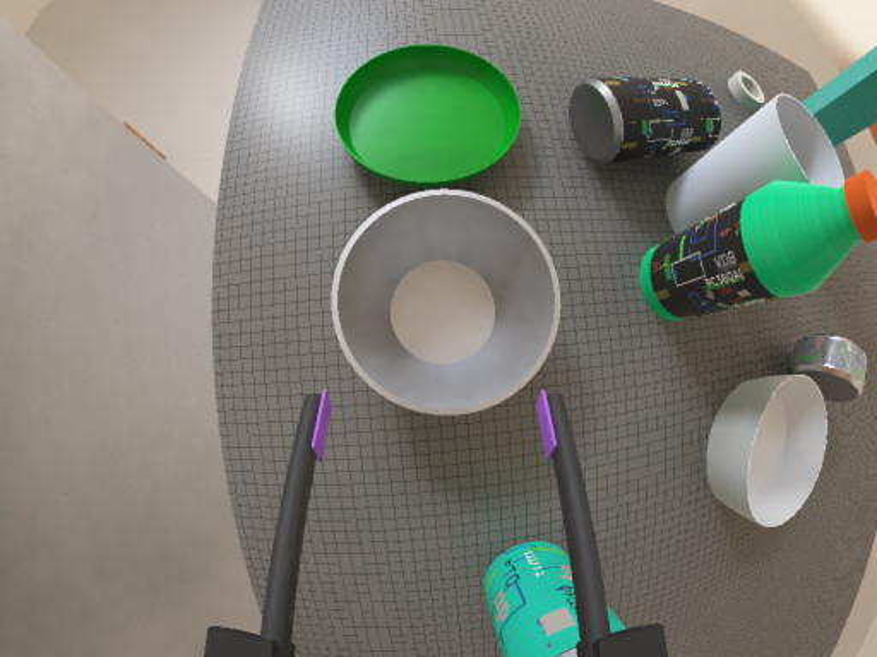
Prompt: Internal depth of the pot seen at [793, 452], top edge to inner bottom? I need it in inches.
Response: 1.9

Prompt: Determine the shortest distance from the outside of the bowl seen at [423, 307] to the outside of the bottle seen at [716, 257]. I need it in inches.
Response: 3.6

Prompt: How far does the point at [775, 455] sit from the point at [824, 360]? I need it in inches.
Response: 4.1

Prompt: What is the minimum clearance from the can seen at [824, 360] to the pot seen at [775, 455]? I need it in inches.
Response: 0.4

